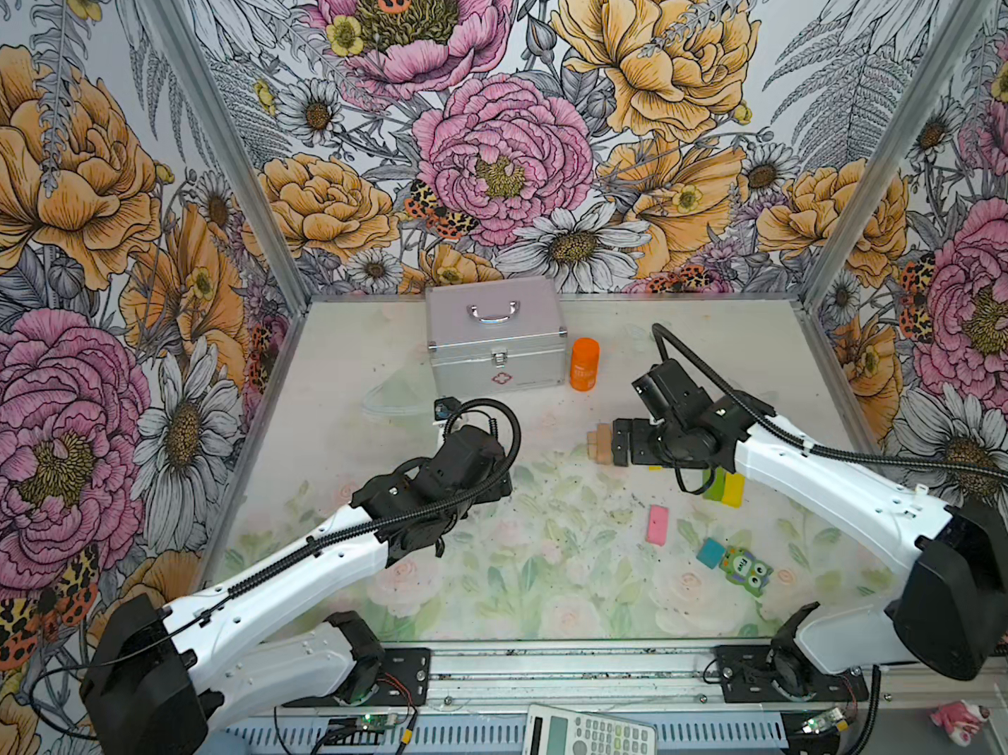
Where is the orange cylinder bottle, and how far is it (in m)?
(584, 353), 1.024 m
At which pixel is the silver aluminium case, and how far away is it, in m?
(501, 334), 0.964 m
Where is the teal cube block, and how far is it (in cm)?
(709, 552), 86.9 cm
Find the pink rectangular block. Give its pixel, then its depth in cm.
(657, 520), 90.5 cm
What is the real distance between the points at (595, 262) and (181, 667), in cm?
99.7
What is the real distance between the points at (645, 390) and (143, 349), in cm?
71.3
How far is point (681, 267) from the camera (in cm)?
122.4
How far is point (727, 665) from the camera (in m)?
0.759
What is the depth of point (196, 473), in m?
0.896
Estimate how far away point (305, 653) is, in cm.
58.9
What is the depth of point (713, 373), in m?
0.575
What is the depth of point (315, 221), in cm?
111.6
